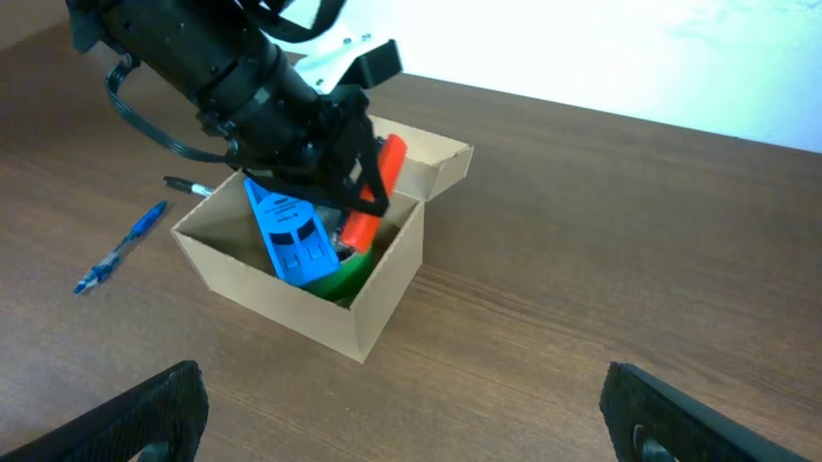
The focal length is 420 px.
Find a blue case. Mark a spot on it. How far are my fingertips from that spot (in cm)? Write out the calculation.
Where the fingertips would meet: at (406, 382), depth: about 9.5 cm
Blue case: at (298, 244), depth: about 37.6 cm
Ahead = object depth - fingertip depth = 37.6 - 9.5 = 28.1 cm
Right of the fingertips: about -9.8 cm
Down from the fingertips: about -2.1 cm
Total distance = sqrt(ahead^2 + right^2 + down^2) = sqrt(28.1^2 + (-9.8)^2 + (-2.1)^2) = 29.8 cm
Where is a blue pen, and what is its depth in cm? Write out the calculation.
Pixel: (98, 275)
Opposite edges: (81, 292), (166, 204)
Span in the image = sqrt((166 - 81)^2 + (292 - 204)^2) = 122 px
Physical span: about 13.5 cm
Depth = focal length * physical span / span in the image = 420 * 13.5 / 122 = 46.5 cm
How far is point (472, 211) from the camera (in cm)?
52.8
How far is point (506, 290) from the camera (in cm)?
45.0
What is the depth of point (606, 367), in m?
0.394
